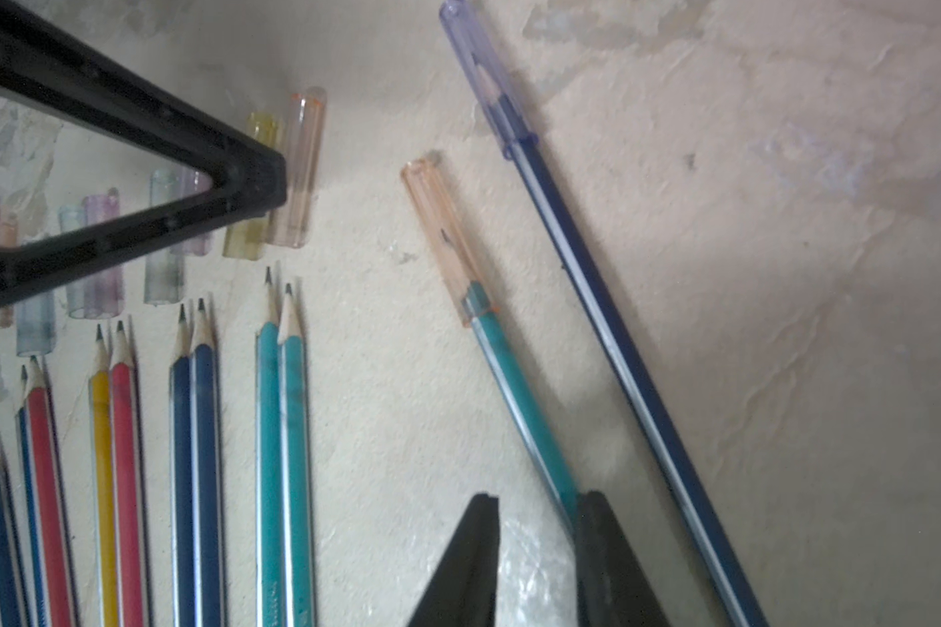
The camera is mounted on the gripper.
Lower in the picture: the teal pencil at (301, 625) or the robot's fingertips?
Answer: The teal pencil at (301, 625) is lower in the picture.
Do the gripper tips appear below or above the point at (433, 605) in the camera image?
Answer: The gripper tips appear above the point at (433, 605) in the camera image.
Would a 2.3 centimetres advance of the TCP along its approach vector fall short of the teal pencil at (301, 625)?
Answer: nope
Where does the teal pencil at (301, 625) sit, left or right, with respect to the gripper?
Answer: To center on the teal pencil at (301, 625), the arm must translate left.
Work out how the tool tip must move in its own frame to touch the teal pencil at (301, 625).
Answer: The fingertips will meet the teal pencil at (301, 625) after a gripper-frame move of 7.0 centimetres to the left, 5.8 centimetres down and 1.2 centimetres forward.
